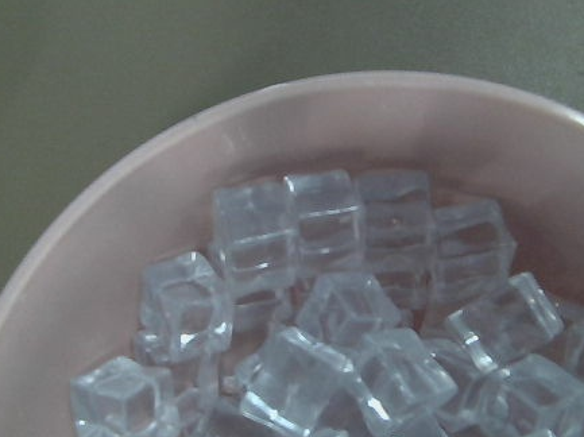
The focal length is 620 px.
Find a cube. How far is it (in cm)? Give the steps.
Pixel: (126, 416)
Opposite edges: (75, 422), (171, 402)
Span in pixels = √((171 - 75)² + (422 - 402)²) = 98 px
True span ≈ 2.7 cm
Depth = focal length · true span / span in pixels = 620 · 2.7 / 98 = 17.1 cm
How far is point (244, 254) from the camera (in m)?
0.173
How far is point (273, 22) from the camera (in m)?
0.251
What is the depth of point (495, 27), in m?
0.248
